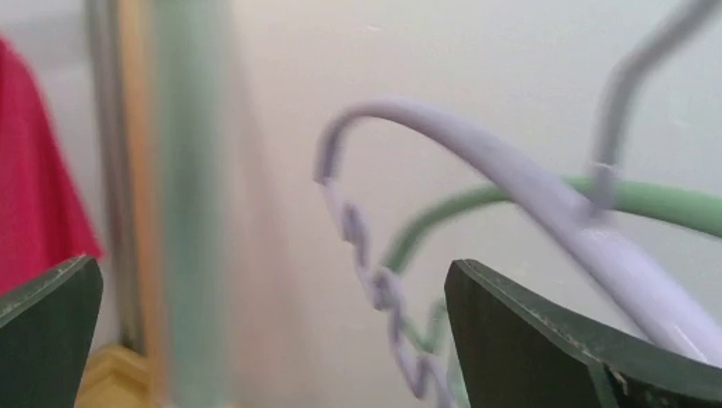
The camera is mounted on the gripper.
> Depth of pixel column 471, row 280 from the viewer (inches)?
5.3in
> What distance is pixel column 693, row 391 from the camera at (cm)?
7.1cm
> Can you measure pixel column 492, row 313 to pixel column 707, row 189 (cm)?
31.7cm
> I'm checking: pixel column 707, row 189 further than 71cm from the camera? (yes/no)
No
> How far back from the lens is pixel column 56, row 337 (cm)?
11.6cm
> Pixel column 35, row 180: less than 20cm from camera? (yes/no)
No
